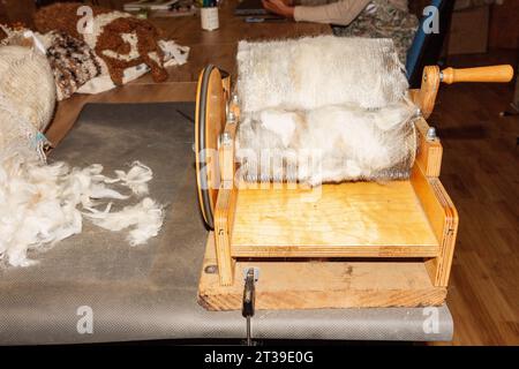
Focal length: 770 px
is the wooden crank handle seen at 478,74 further away than 61 cm from cam
True or false? true
The large wooden wheel seen at 209,137 — depth? Report lengths in cm. 97.8 cm
Where along the depth axis is the metal clamp seen at 249,299, counting from the camera? Report lengths in cm. 94.6 cm
For this image, determine the depth of the surface at 278,174. Report lengths in cm. 105.8 cm
Distance of the surface at 303,178 from the lens? Report lengths in cm. 104.6 cm
Tell me the distance between the camera and the surface at 245,164. Report lengths in cm. 105.5 cm
how far the wooden crank handle seen at 478,74 from the large wooden wheel seen at 209,137
Report lengths in cm. 38.1 cm
i need the depth for the surface at 322,81
Report lengths in cm. 109.6 cm
